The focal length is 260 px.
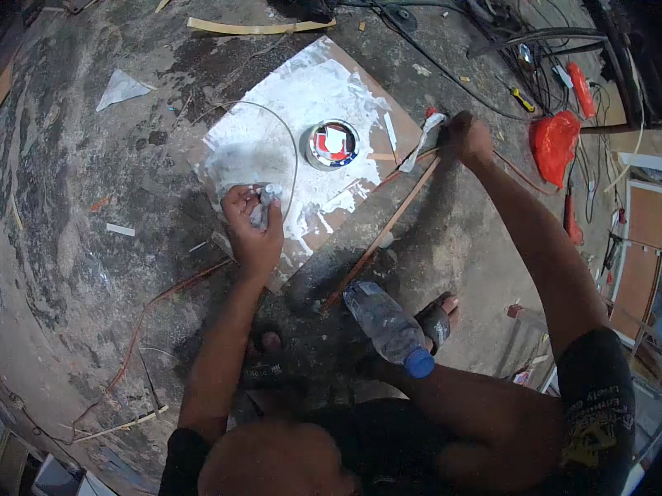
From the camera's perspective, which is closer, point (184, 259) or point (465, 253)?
point (184, 259)

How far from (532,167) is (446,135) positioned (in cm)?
37.4

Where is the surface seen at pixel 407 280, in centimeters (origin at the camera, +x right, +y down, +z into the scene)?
(15.9, 6.6, 50.7)

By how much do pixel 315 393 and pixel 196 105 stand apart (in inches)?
25.02

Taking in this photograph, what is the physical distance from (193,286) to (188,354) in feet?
0.50

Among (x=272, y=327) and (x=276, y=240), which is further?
(x=272, y=327)

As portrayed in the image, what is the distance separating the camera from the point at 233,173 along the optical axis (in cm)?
38.0

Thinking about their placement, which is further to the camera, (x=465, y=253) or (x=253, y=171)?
(x=465, y=253)

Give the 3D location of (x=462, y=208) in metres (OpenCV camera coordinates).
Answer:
(0.295, -0.090, 0.510)

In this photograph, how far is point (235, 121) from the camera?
14.30 inches

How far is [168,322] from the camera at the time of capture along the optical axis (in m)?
0.40

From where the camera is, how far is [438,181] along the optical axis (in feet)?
1.58

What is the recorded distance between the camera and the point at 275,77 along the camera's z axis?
0.36 m

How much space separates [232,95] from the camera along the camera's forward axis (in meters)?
0.35

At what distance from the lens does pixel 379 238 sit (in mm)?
475

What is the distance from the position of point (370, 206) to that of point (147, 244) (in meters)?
0.41

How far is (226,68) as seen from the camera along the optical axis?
0.34 metres

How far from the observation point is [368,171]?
428mm

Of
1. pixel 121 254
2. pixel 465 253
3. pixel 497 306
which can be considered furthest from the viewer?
pixel 497 306

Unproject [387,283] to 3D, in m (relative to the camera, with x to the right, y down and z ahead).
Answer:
(0.113, 0.070, 0.494)

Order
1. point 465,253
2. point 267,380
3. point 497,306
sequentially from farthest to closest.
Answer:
1. point 497,306
2. point 465,253
3. point 267,380

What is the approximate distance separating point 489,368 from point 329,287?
70.8cm

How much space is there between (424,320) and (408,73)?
526 mm
